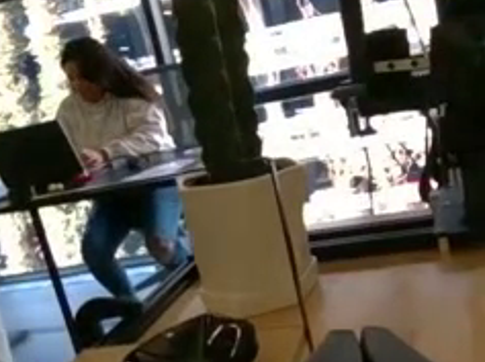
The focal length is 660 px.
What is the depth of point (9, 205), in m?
2.084
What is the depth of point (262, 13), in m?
3.067
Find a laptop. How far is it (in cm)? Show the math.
Position in the image: (31, 154)
Edge pixels: (26, 128), (40, 192)
Apparent size = √((40 - 26)² + (192 - 128)²) = 66 px
Physical size ≈ 20.7 cm
Distance from the camera = focal length × physical size / apparent size = 660 × 20.7 / 66 = 207.0 cm
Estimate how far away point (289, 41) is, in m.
3.078
